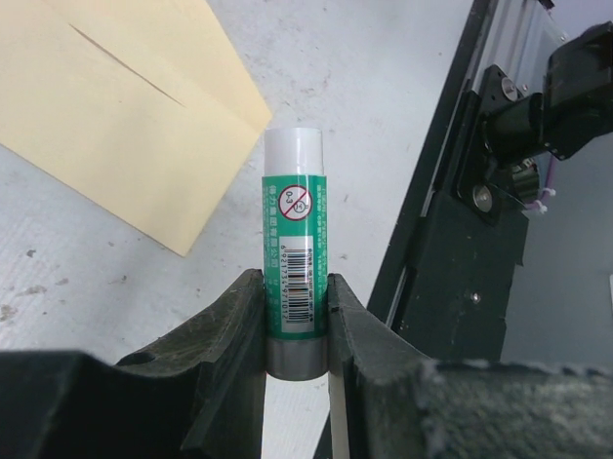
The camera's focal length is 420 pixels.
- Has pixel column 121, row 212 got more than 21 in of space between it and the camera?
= No.
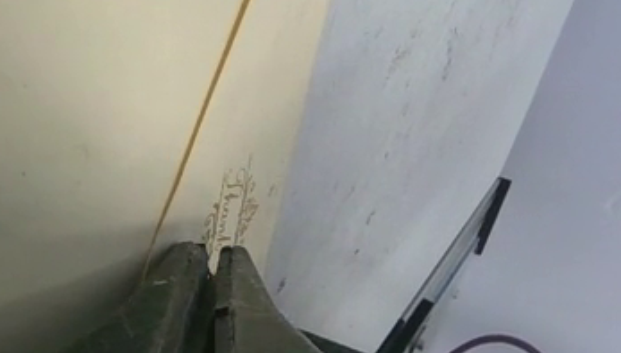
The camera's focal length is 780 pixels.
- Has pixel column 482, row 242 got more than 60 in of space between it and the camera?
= No.
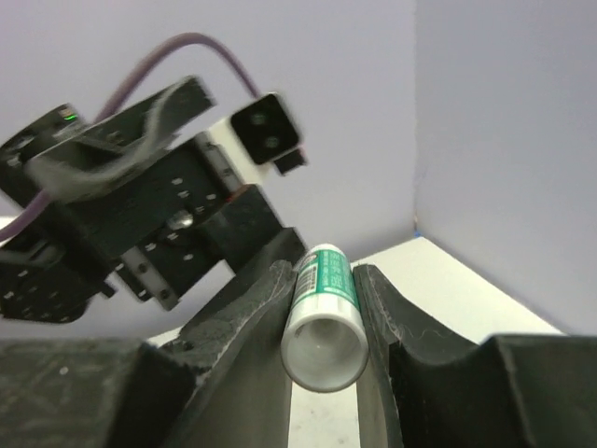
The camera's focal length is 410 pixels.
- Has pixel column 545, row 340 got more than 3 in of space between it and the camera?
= No.
